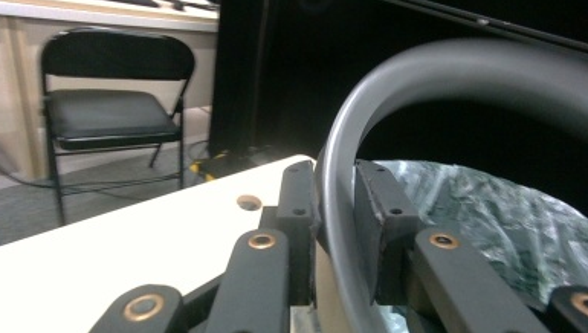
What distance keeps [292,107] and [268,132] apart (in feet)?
0.734

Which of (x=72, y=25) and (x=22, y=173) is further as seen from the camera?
(x=22, y=173)

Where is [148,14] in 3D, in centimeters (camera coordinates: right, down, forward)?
(-62.8, -65.8, 144.6)

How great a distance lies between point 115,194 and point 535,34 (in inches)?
66.57

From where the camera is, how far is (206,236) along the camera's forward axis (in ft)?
1.665

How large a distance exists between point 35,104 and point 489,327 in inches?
64.26

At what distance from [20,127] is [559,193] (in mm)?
1966

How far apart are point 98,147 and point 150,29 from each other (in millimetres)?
641

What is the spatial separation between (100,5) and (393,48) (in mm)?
1157

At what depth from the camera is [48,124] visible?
3.512 feet

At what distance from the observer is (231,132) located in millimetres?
1755

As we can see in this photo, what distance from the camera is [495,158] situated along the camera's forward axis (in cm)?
116.4

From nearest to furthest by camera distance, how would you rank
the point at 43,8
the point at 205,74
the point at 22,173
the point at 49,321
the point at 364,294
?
the point at 364,294 < the point at 49,321 < the point at 43,8 < the point at 22,173 < the point at 205,74

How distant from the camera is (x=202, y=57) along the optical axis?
1.757 metres

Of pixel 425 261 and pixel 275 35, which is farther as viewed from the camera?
pixel 275 35

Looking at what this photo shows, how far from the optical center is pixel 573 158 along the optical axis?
1017 mm

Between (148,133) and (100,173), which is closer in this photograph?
(148,133)

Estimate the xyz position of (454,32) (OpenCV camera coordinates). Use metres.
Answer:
(0.556, -0.463, 1.128)

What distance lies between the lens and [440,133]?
1267 mm

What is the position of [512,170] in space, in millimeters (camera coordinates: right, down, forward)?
(770, 14, 1139)

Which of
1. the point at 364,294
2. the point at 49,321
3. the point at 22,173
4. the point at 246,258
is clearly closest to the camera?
the point at 246,258

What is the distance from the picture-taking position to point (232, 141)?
5.885 ft

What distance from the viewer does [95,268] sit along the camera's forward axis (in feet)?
1.365
